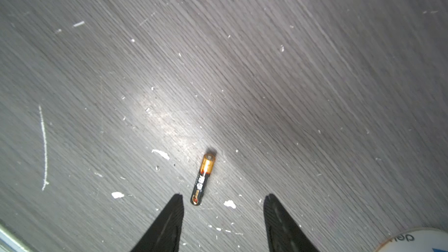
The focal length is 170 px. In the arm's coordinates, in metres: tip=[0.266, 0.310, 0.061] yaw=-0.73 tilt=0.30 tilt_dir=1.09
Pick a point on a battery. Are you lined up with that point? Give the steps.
Battery: pixel (208, 158)
Spot straight below the gripper: (227, 159)
Offset right in the picture ≈ -0.015 m
Offset up in the picture ≈ 0.004 m
Picture right, in the arm's axes = (cos(yaw), sin(yaw)) = (cos(-0.73), sin(-0.73)) = (0.745, -0.667)
Picture up, in the arm's axes = (-sin(yaw), cos(yaw)) = (0.667, 0.745)
Move = offset right × picture right + offset up × picture up = -0.015 × (0.745, -0.667) + 0.004 × (0.667, 0.745) = (-0.009, 0.013) m
New position = tip + move = (0.266, 0.310) + (-0.009, 0.013) = (0.257, 0.323) m
Distance to move = √((-0.009)² + 0.013²) = 0.016 m
Lined up (within 0.02 m)? 0.016 < 0.02, so yes
